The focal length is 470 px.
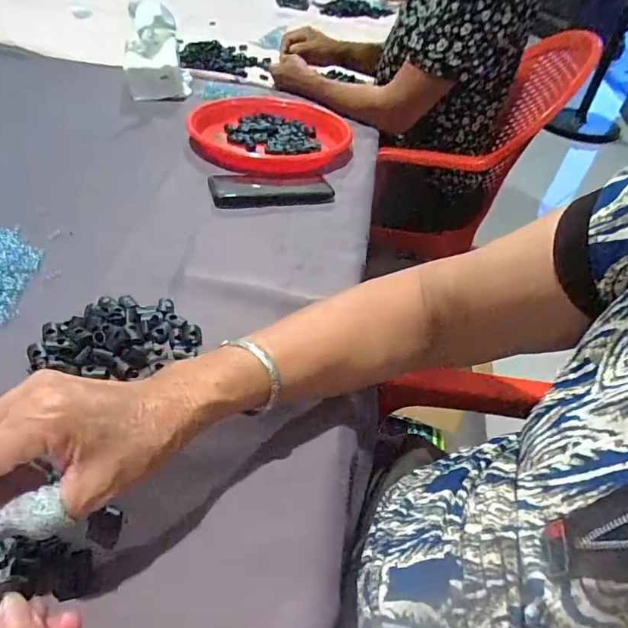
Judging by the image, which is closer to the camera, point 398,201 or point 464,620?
point 464,620

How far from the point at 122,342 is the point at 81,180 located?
78.0 centimetres

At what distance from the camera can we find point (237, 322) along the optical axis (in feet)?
1.48

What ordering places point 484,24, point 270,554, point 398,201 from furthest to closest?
point 398,201
point 484,24
point 270,554

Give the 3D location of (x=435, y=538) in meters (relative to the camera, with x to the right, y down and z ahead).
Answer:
(0.075, 0.142, 0.291)

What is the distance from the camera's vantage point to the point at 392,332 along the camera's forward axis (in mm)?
340

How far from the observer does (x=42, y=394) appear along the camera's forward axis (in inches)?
8.68

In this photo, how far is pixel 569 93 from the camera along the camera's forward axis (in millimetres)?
843

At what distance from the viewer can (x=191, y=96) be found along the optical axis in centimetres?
93.5

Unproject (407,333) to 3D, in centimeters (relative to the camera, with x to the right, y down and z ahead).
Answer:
(6.5, 1.6, 34.0)

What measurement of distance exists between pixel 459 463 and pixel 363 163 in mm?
544

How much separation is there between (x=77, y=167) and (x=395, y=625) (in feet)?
3.38

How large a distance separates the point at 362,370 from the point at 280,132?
22.02 inches

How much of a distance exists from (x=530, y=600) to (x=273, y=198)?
20.79 inches

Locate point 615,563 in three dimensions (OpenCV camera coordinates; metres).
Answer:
(0.120, 0.100, 0.189)

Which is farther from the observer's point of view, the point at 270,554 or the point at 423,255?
the point at 423,255

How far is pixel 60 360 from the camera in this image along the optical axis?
1.243ft

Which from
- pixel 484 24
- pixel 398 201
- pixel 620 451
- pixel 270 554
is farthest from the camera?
pixel 398 201

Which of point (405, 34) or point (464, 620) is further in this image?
point (405, 34)

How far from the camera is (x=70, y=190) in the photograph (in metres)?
1.04

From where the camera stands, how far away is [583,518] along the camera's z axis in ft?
0.70

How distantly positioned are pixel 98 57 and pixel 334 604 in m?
2.20

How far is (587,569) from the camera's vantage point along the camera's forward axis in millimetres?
199
